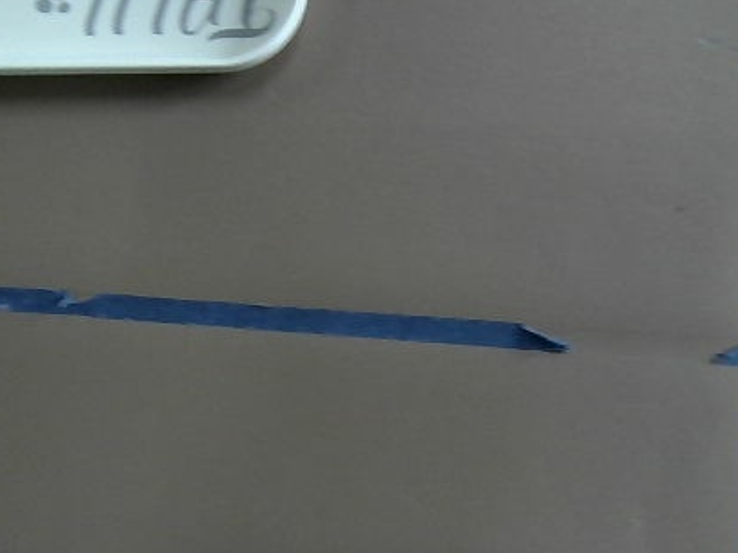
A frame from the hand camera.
> At what distance from the camera does point x=686, y=544 appear (m)?
Approximately 0.298 m.
> Depth estimate for point x=595, y=164, please. Answer in m.
Roughly 0.320 m from the viewpoint.
> What's the range from the camera to point x=618, y=128 (m)?
I'd say 0.320 m.
> What depth does the camera see point x=15, y=279 at (m)?
It's about 0.340 m away.
